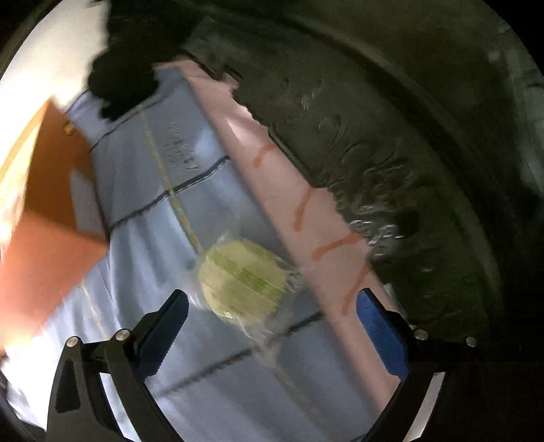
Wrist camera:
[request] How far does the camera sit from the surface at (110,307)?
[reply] 6.8 in
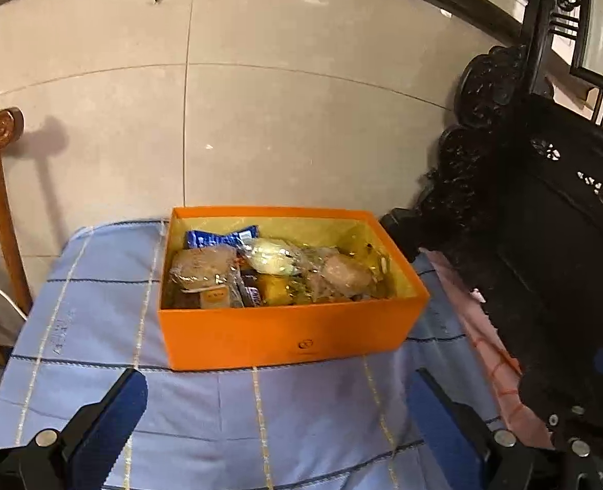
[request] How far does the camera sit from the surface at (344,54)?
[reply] 18.1 in
